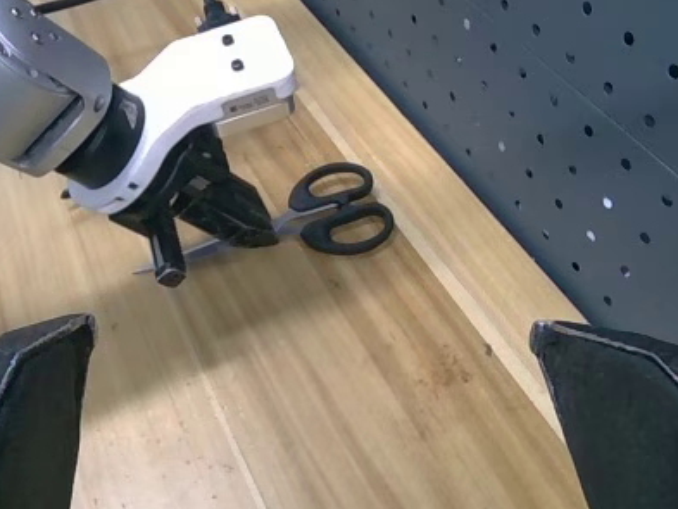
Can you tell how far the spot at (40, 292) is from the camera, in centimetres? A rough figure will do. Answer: 36 centimetres.
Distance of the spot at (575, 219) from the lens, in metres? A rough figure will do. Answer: 0.34 metres.
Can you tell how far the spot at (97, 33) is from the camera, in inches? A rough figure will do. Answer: 21 inches.
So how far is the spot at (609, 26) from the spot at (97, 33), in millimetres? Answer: 392 millimetres.
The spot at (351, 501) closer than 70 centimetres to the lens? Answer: Yes.
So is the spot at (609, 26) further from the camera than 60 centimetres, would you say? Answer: No.
